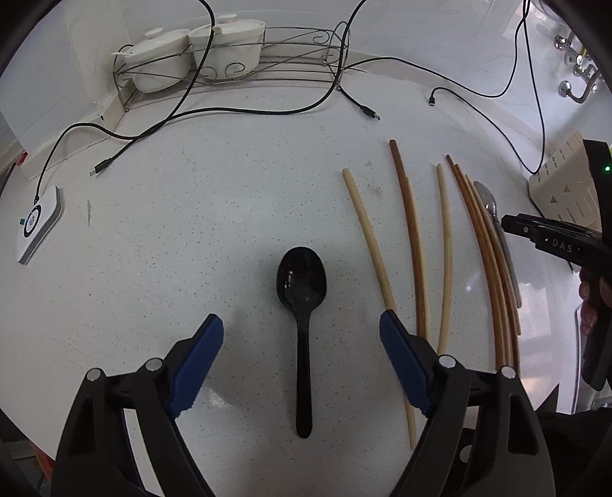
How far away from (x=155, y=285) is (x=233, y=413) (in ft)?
0.337

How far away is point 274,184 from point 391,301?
0.129 metres

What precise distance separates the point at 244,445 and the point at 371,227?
0.186m

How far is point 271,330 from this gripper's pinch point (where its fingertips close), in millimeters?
27

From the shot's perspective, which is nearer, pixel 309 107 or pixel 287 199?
pixel 287 199

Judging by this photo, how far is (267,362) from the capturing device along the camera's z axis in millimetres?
136

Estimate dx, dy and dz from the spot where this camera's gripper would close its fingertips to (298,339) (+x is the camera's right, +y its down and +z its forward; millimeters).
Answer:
(-2, 17, 8)

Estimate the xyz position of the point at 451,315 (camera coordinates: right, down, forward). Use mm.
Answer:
(122, 48, 161)

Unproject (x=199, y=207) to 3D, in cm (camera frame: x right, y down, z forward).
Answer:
(-8.1, -3.8, 17.0)

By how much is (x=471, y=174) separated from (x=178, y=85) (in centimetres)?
41.7

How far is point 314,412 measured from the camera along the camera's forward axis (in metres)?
0.127

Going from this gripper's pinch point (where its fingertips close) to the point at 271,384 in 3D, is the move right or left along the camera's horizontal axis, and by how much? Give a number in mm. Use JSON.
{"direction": "left", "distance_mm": 20}

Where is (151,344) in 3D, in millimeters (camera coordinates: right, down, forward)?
(-104, 61, 129)

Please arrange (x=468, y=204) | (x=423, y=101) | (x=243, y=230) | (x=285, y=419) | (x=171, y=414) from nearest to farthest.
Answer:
(x=171, y=414), (x=285, y=419), (x=243, y=230), (x=468, y=204), (x=423, y=101)

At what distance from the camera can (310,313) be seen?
14.5 centimetres

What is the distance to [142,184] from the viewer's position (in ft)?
0.565

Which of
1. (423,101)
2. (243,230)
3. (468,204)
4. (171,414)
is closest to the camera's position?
(171,414)

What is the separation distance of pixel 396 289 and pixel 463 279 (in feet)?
0.242

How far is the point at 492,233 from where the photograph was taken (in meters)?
0.196

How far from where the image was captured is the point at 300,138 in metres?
0.209

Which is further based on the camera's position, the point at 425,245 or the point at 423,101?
the point at 423,101

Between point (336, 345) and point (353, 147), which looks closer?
point (336, 345)

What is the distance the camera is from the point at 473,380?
0.060 meters

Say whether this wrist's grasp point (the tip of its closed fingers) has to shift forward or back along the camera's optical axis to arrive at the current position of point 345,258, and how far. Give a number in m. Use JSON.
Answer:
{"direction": "forward", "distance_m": 0.038}

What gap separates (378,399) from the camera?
133mm

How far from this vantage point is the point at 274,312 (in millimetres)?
149

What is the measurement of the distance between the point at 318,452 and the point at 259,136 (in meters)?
0.268
